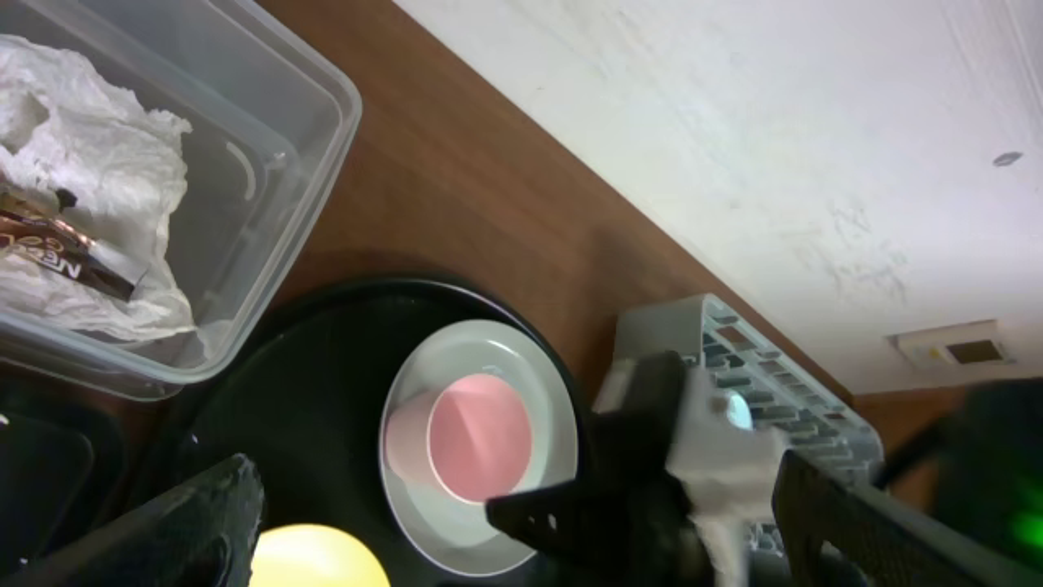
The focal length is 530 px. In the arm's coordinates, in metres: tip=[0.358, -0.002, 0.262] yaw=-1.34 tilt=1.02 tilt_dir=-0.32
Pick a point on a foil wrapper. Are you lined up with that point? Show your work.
Foil wrapper: at (39, 245)
Where the gripper would land if it went straight down: (195, 483)
Gap right in the picture ≈ -0.092 m
Gap up in the picture ≈ 0.104 m
Picture right, in the arm's axes = (cos(yaw), sin(yaw)) = (cos(-1.34), sin(-1.34)) = (0.229, -0.973)
Picture up, in the arm's axes = (-sin(yaw), cos(yaw)) = (0.973, 0.229)
Move = gap right × picture right + gap up × picture up = -0.092 × (0.229, -0.973) + 0.104 × (0.973, 0.229) = (0.080, 0.113) m
Target = tip + move = (0.358, -0.002) + (0.080, 0.113) = (0.438, 0.111) m
Distance to move = √(0.080² + 0.113²) = 0.138 m
Lined up (within 0.02 m)? 0.138 ≥ 0.02, so no
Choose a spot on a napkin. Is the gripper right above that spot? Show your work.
Napkin: at (82, 147)
Where the gripper would land if it went straight down: (195, 483)
Gap right in the picture ≈ -0.089 m
Gap up in the picture ≈ 0.150 m
Picture right, in the arm's axes = (cos(yaw), sin(yaw)) = (cos(-1.34), sin(-1.34)) = (0.229, -0.973)
Picture up, in the arm's axes = (-sin(yaw), cos(yaw)) = (0.973, 0.229)
Move = gap right × picture right + gap up × picture up = -0.089 × (0.229, -0.973) + 0.150 × (0.973, 0.229) = (0.126, 0.121) m
Target = tip + move = (0.358, -0.002) + (0.126, 0.121) = (0.484, 0.119) m
Distance to move = √(0.126² + 0.121²) = 0.175 m
Lined up (within 0.02 m)? 0.175 ≥ 0.02, so no
